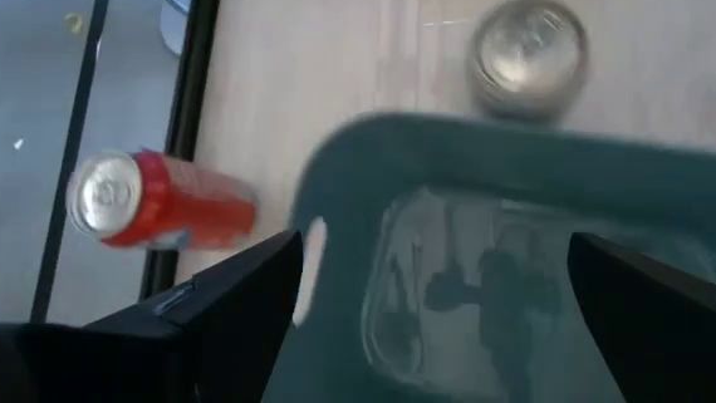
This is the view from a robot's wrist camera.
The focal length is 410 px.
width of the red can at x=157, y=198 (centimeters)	6.3
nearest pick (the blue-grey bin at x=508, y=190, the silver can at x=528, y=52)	silver can
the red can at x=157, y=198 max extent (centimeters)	13.2
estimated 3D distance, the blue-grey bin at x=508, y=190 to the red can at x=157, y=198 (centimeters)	23.5
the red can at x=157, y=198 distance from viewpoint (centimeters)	25.0
